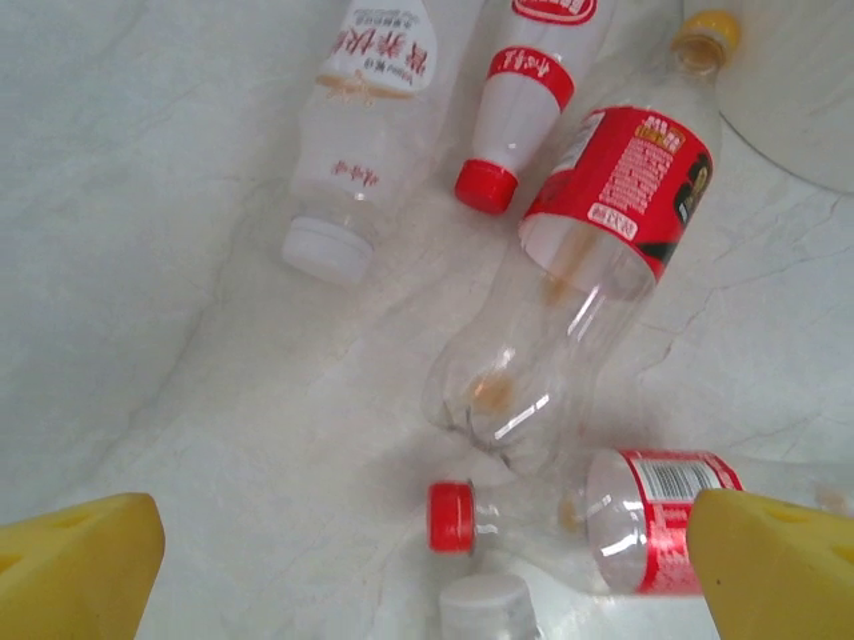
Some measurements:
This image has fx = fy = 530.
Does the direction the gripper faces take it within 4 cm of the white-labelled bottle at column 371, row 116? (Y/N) N
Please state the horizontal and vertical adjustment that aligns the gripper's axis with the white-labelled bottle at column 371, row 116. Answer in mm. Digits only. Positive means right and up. [-21, 53]
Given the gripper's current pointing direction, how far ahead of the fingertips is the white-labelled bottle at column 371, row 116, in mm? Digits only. 174
